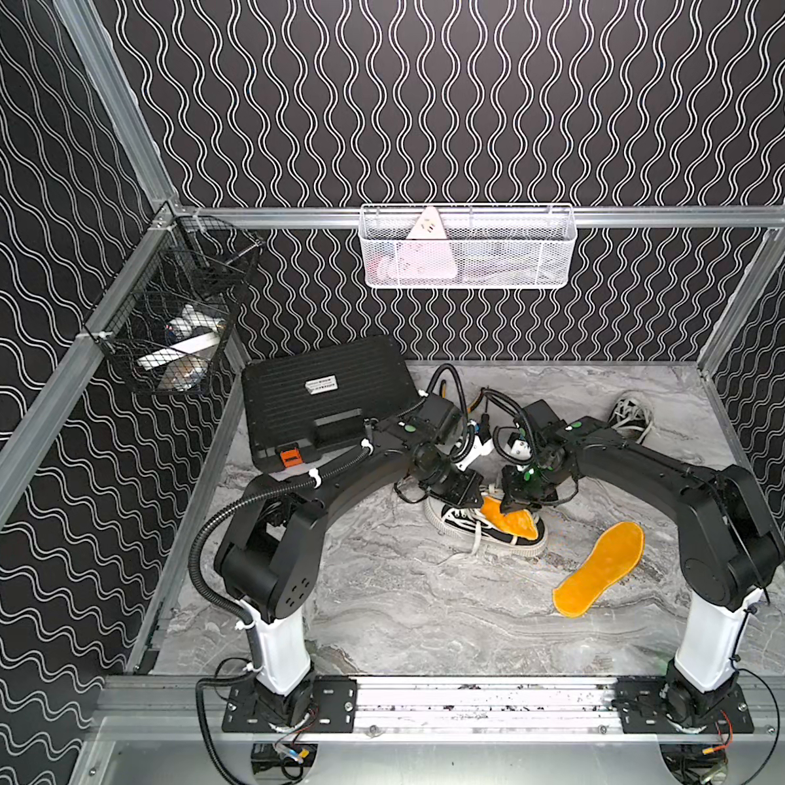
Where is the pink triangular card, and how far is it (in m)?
(415, 261), 0.896 m
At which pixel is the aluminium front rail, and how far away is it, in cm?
(145, 711), 76.2 cm
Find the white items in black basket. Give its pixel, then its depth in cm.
(182, 366), 83.9 cm
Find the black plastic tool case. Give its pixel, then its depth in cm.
(297, 406), 105.7 cm
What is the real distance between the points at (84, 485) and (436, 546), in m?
0.578
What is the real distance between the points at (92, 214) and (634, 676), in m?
1.128
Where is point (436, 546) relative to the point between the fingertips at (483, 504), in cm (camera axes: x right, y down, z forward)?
-8.6, 9.0, 5.3
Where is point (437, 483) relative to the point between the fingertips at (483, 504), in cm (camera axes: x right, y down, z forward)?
-7.9, -5.2, -10.2
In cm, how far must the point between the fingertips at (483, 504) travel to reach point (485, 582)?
14.4
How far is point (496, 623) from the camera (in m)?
0.841
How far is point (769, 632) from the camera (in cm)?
83.2
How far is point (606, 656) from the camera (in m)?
0.810
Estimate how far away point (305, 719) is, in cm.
73.3
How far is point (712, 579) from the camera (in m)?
0.509
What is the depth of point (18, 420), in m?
0.614
